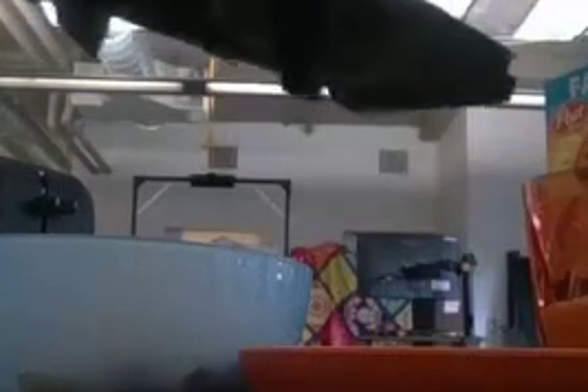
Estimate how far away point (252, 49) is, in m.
0.246
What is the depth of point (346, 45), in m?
0.284
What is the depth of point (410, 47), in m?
0.280
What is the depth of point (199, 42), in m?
0.331
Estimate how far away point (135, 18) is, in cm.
34.7
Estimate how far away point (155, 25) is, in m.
0.344
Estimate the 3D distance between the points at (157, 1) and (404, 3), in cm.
11.8
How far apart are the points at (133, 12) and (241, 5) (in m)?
0.121
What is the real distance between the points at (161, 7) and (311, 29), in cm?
9.3
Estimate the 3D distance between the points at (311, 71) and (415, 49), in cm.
4.2
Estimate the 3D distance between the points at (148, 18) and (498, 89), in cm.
16.6
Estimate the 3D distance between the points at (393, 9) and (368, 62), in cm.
2.3
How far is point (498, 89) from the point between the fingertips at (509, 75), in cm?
2.2
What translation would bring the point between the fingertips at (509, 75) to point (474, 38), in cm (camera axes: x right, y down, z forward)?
-2.1, -0.8, -2.4
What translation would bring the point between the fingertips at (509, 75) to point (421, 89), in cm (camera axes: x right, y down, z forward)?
-2.9, -0.4, 3.7
